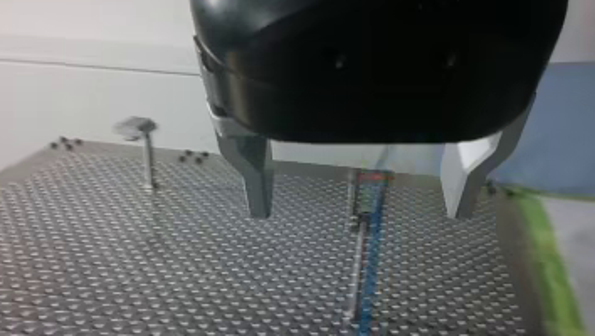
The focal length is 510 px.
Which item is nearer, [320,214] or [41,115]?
[320,214]

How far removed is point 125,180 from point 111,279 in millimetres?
273

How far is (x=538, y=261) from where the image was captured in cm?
63.9

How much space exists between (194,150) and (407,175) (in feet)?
2.471

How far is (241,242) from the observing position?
2.171ft

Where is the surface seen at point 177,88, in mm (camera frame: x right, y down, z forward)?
(-320, -212, 1392)

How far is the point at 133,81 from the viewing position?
1.406 meters

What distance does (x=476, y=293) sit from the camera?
57.4 cm

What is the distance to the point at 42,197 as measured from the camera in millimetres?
762

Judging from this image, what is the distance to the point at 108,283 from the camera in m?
0.576

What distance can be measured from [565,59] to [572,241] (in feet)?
2.676

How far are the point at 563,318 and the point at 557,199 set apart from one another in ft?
1.102

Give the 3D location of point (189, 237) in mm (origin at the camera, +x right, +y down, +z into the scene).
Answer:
(-141, 91, 670)

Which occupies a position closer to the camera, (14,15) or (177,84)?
(177,84)

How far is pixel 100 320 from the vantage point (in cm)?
51.9

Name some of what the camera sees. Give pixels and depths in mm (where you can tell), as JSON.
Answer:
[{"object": "cable", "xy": [365, 308]}, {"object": "thin post", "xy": [360, 252], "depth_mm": 500}]

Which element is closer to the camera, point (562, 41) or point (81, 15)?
point (562, 41)

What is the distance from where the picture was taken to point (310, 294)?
0.563 m
